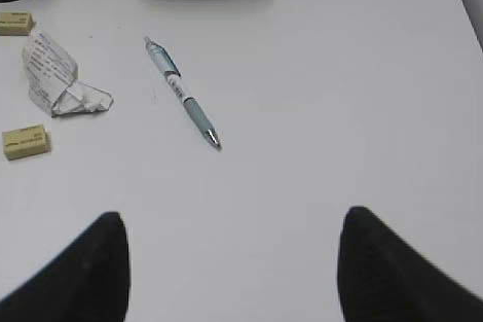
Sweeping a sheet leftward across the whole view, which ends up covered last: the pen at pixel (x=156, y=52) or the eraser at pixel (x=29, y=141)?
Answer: The eraser.
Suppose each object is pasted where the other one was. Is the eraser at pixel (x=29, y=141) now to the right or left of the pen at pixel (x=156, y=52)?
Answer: Right.
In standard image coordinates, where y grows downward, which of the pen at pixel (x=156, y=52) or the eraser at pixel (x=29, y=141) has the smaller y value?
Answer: The pen.
